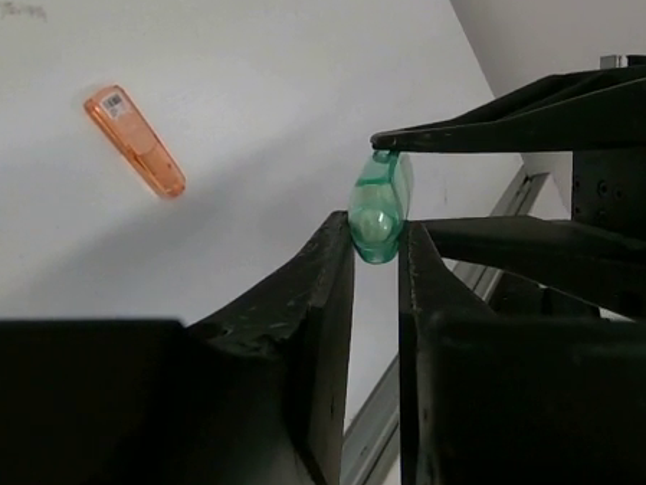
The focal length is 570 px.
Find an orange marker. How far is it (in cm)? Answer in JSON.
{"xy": [112, 110], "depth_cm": 36.4}
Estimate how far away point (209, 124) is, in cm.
43.4
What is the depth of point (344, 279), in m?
0.12
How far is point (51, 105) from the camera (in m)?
0.35
